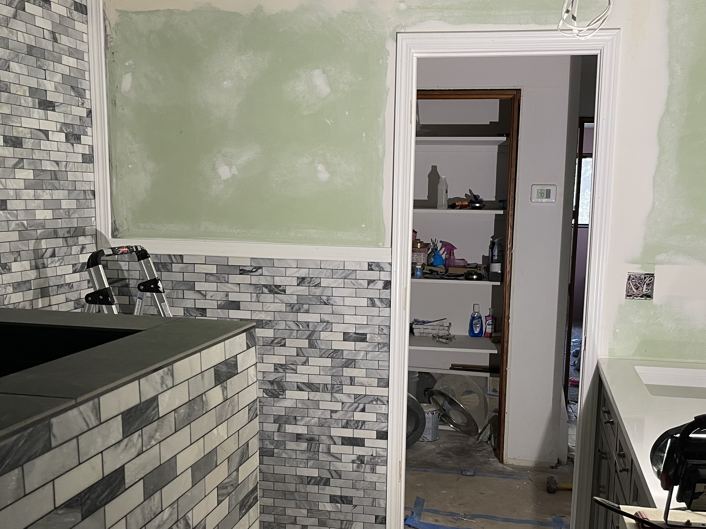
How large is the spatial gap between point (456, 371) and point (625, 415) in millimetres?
2507

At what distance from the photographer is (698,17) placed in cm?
258

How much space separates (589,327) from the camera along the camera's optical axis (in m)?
2.76

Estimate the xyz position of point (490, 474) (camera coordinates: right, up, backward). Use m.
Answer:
(0.78, -1.20, -3.91)

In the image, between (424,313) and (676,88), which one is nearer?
(676,88)

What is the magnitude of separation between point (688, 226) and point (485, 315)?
2158 millimetres

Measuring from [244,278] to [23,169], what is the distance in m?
0.93

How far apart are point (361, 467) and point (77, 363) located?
7.21 feet

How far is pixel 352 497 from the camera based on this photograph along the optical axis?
307 cm

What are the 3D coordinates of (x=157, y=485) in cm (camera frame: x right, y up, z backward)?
(-28, -32, -103)

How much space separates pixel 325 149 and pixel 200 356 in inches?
75.9

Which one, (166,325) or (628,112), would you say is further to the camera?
(628,112)

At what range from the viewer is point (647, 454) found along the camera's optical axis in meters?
1.74

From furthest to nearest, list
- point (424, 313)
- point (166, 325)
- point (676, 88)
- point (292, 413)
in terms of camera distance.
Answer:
point (424, 313) > point (292, 413) > point (676, 88) > point (166, 325)

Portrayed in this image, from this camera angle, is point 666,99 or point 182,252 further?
point 182,252

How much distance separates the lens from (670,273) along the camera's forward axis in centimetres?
268

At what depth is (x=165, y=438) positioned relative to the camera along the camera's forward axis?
1.05 meters

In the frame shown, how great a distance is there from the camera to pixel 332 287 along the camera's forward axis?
118 inches

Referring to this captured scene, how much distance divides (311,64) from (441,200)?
1.85 metres

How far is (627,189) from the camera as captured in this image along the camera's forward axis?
8.84ft

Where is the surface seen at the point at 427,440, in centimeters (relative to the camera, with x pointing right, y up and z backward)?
(48, -112, -441)

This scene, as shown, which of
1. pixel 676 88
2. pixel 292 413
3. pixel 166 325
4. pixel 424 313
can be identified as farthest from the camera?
pixel 424 313

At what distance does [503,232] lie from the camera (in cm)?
465
